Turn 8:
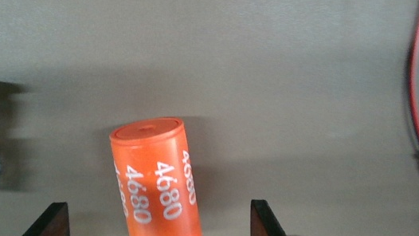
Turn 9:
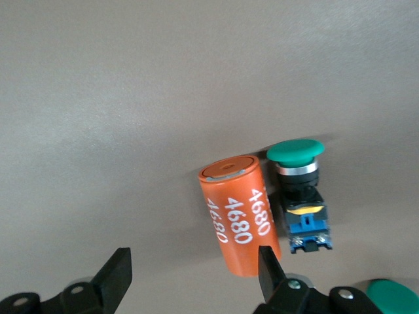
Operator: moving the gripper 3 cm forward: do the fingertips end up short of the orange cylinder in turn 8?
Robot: no
